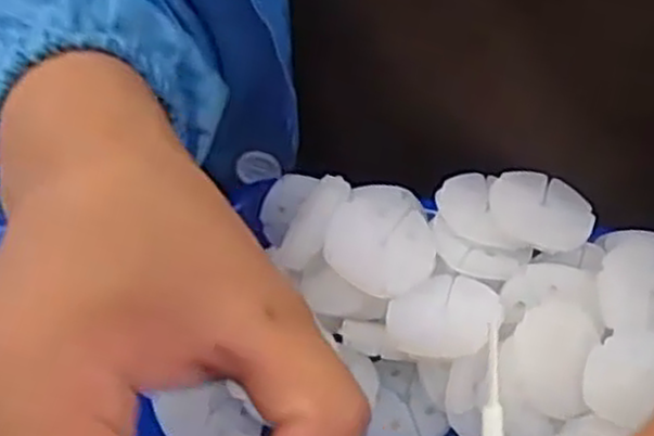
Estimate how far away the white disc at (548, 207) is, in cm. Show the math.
Endpoints: (488, 195), (593, 229)
Physical size ≈ 4.0 cm
Size in pixels = √((593 − 488)² + (229 − 195)²) = 110 px
Focal length ≈ 800 px
Distance = focal length × physical size ÷ size in pixels = 800 × 4.0 ÷ 110 = 29.1 cm
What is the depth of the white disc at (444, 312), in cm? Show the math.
Endpoints: (385, 318), (503, 318)
Physical size ≈ 4.0 cm
Size in pixels = 503 − 385 = 118 px
Distance = focal length × physical size ÷ size in pixels = 800 × 4.0 ÷ 118 = 27.1 cm
